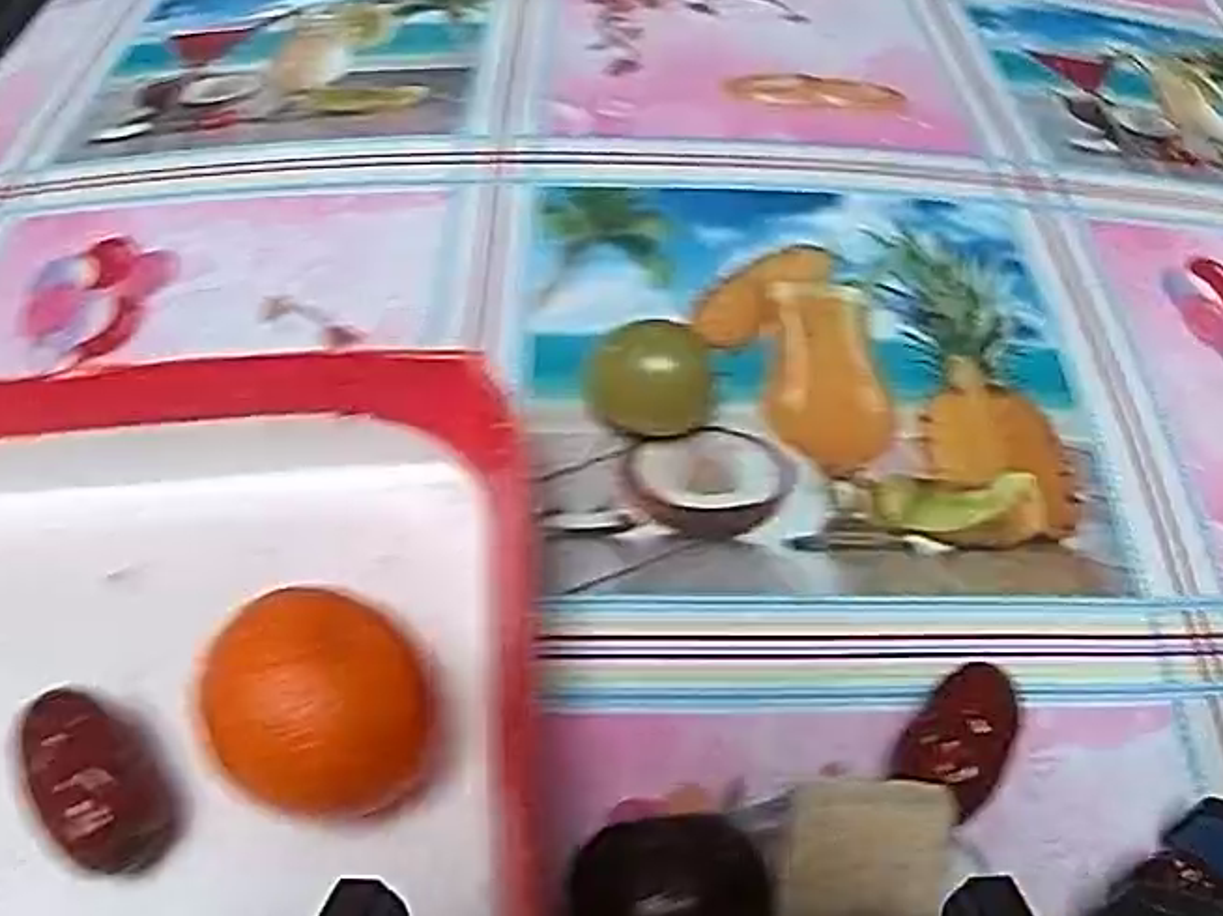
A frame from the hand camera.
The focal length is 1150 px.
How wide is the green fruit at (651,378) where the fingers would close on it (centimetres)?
2.5cm.
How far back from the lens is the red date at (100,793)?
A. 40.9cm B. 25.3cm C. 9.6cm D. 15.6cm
D. 15.6cm
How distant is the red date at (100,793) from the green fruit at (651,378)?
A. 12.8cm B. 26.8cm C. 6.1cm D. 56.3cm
A. 12.8cm
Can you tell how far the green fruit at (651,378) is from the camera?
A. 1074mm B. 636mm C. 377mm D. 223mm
D. 223mm
